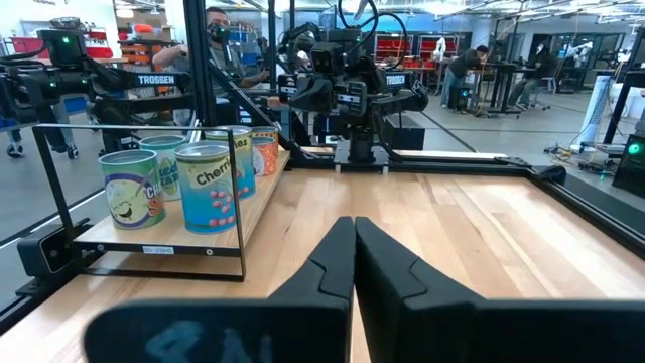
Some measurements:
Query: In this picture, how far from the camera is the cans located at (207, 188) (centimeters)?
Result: 37.5 cm
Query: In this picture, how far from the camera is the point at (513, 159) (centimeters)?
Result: 77.9 cm
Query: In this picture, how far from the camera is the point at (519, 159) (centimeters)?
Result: 77.6 cm
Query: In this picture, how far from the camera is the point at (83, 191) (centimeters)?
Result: 275.9 cm
